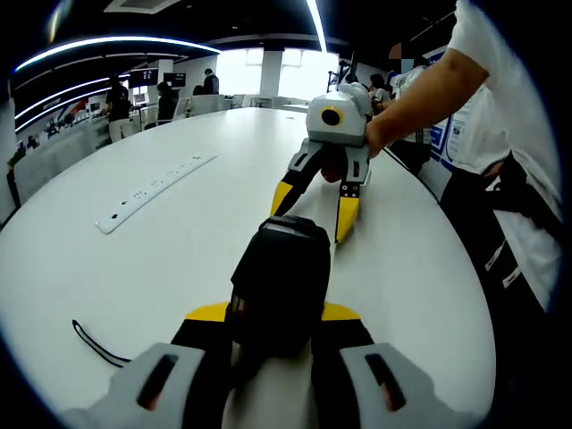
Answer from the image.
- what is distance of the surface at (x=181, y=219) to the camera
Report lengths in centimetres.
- 21.1 centimetres
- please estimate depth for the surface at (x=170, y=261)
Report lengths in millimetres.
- 161 millimetres
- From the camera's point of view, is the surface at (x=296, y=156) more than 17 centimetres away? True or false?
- true
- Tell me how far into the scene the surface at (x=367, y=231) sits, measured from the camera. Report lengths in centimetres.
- 23.6 centimetres
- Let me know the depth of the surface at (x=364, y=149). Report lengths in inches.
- 8.5 inches
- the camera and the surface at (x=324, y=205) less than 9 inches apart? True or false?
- false
